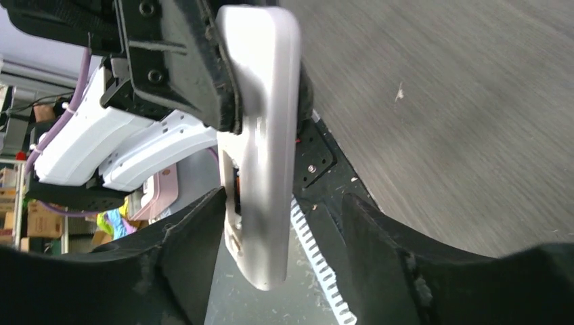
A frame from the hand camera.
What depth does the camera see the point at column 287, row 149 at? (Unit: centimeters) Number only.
11.0
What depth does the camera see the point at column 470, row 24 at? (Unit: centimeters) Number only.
29.6
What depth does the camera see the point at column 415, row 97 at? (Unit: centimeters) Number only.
32.8
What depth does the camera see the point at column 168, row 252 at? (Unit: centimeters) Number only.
7.9
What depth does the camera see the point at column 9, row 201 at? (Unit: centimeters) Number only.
292.4
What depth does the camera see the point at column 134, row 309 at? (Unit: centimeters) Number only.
6.4
